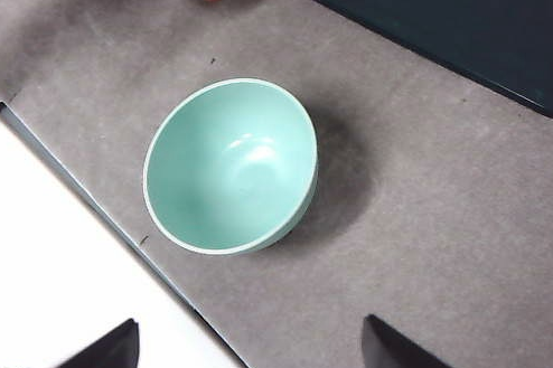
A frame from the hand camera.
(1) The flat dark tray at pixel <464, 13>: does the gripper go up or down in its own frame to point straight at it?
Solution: up
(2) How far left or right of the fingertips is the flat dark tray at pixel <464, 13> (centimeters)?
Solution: 14.6 centimeters to the right
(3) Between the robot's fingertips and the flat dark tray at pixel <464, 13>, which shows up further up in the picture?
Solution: the flat dark tray at pixel <464, 13>
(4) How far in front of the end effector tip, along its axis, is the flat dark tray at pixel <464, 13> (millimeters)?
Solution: 267 millimeters
